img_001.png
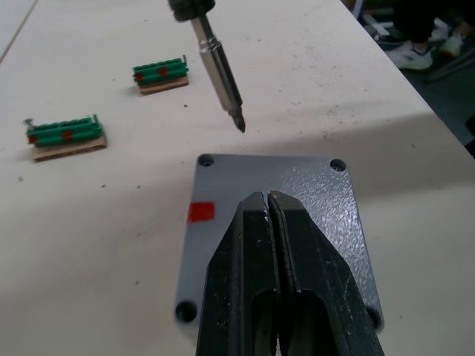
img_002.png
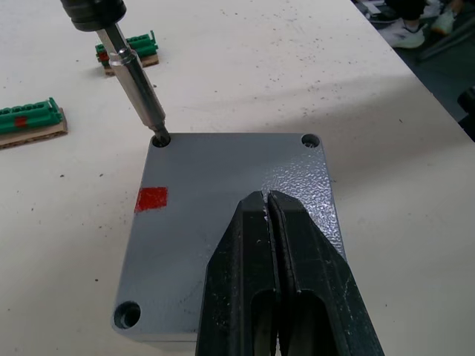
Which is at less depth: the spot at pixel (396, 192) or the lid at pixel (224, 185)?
The lid at pixel (224, 185).

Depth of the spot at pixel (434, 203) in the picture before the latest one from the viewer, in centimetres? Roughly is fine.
20 cm.

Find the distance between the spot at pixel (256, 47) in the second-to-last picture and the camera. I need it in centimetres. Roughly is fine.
31 cm.

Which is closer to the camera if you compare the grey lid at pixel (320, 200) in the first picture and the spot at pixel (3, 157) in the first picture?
The grey lid at pixel (320, 200) in the first picture.

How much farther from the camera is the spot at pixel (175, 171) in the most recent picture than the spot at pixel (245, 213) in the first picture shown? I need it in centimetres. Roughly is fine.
4 cm.

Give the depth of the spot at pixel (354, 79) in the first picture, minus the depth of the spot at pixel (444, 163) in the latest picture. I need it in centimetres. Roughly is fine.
9 cm.

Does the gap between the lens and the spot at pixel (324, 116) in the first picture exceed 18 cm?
Yes.

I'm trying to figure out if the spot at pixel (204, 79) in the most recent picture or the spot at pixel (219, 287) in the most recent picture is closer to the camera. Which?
The spot at pixel (219, 287) in the most recent picture.

